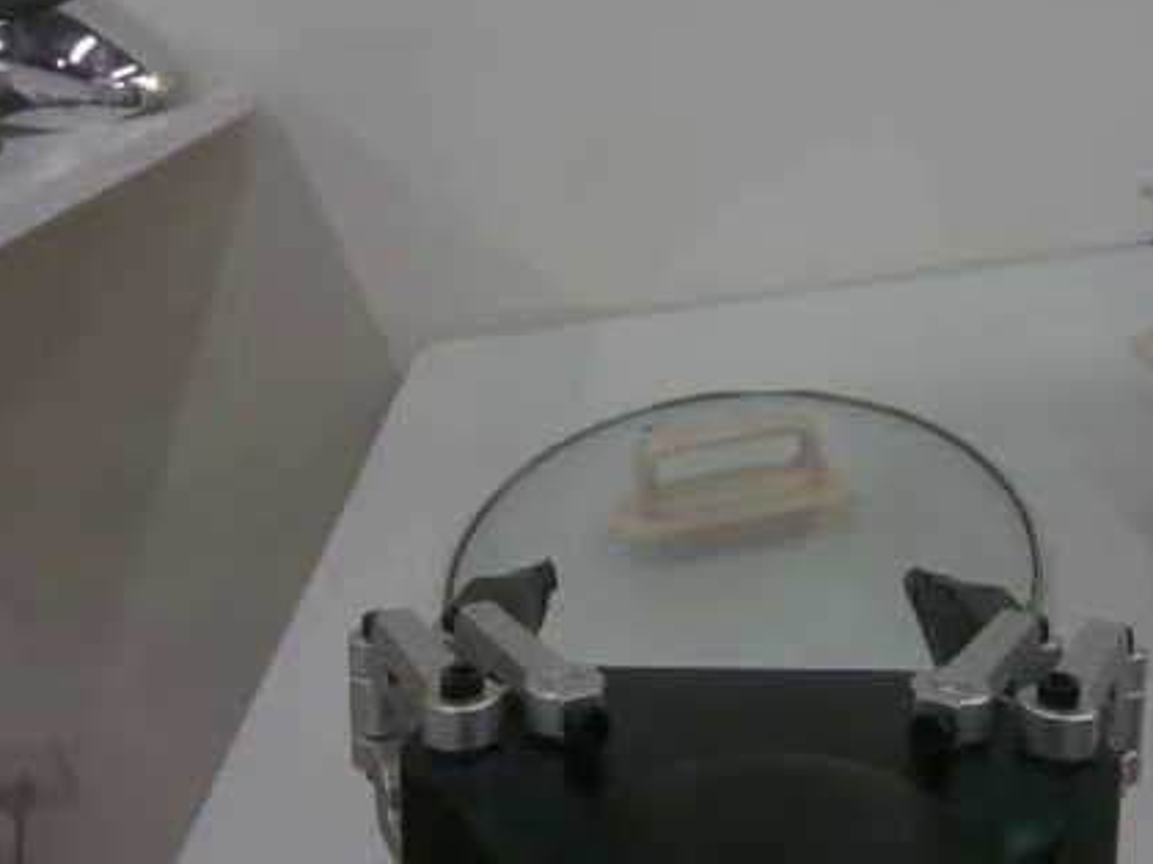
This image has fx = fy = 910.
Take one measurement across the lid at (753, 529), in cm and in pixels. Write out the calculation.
Actual size ≈ 28.5 cm
Endpoints: (469, 529), (1030, 529)
Size in pixels = 1030 - 469 = 561 px
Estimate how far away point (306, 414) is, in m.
0.734
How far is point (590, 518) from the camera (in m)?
0.473
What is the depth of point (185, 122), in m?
0.530
